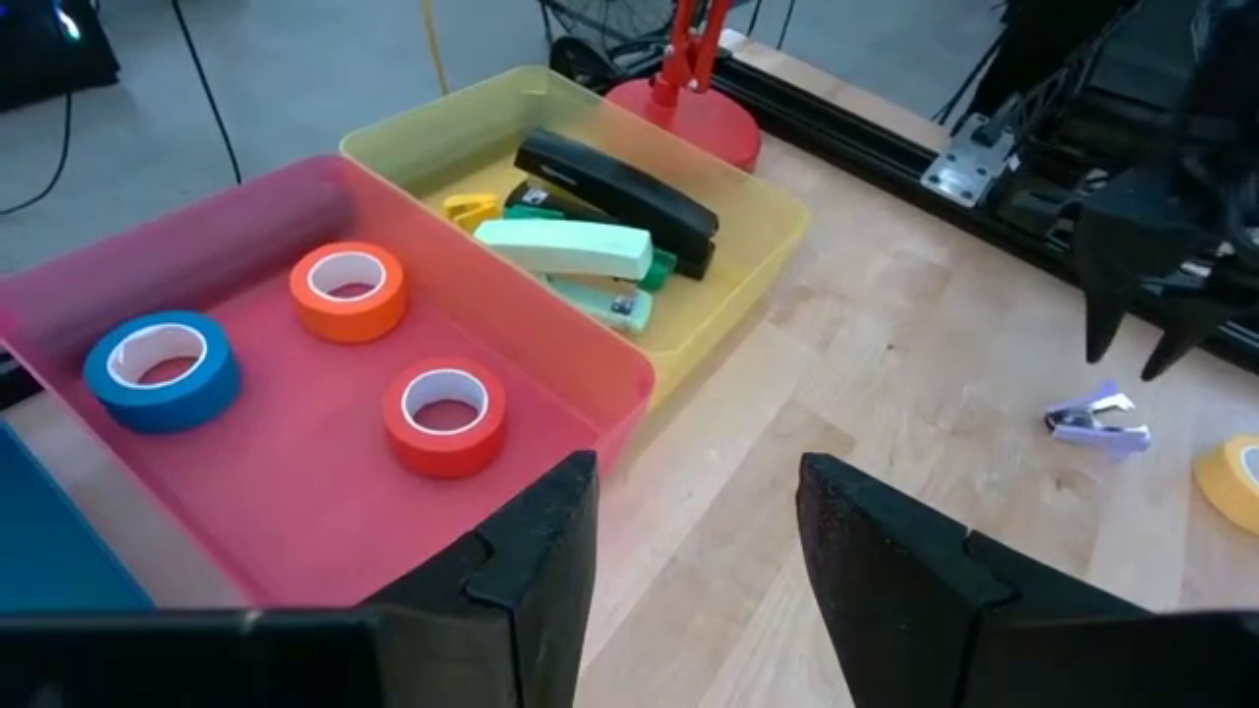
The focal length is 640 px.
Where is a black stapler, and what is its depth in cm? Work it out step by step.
Position in the image: (616, 191)
Opposite edges: (528, 134), (711, 253)
Span in the image = sqrt((711 - 528)^2 + (253 - 134)^2) = 218 px
Real span ≈ 15.1 cm
Depth = focal length * real span / span in the image = 640 * 15.1 / 218 = 44.3 cm
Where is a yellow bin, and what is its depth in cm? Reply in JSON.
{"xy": [768, 197], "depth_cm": 43.8}
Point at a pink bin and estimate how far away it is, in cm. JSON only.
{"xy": [217, 227], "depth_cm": 34.9}
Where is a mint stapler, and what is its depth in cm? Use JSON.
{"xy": [561, 248], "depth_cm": 38.0}
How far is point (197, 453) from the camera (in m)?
0.316
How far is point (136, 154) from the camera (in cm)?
194.4
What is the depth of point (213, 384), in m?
0.319
